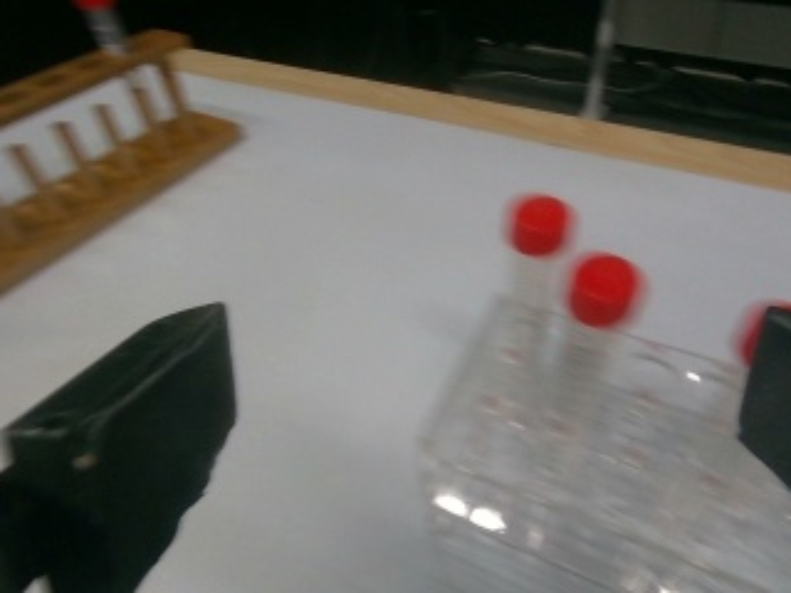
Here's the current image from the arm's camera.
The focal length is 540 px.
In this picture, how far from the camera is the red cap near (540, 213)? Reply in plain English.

The depth of the red cap near (540, 213) is 17.1 centimeters.

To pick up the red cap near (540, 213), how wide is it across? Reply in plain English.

In reality, the red cap near (540, 213) is 1.7 centimeters wide.

